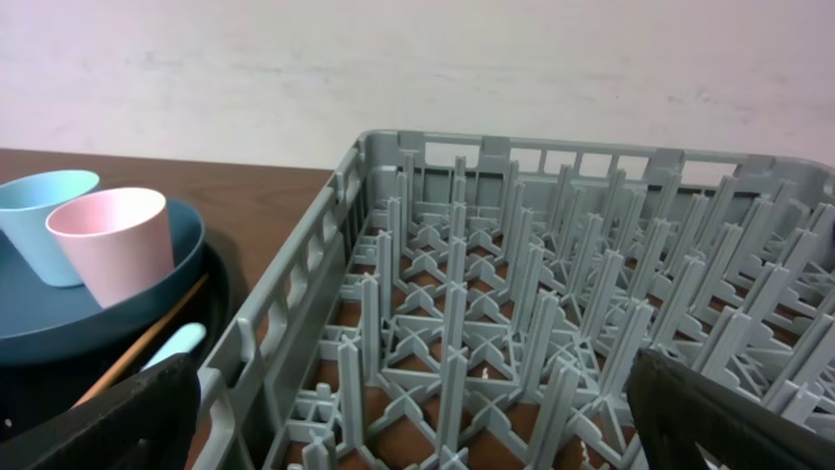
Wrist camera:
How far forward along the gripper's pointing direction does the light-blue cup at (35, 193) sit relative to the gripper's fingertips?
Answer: 261 millimetres
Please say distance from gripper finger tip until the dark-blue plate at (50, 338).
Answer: 293 millimetres
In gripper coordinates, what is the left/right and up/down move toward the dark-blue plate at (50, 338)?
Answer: left 235 millimetres; down 102 millimetres
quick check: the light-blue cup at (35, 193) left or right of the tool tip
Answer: left
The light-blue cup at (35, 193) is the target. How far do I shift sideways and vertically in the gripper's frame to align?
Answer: left 321 millimetres; down 45 millimetres
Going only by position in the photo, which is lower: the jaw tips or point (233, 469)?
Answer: point (233, 469)
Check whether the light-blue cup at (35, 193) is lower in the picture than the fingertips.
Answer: no
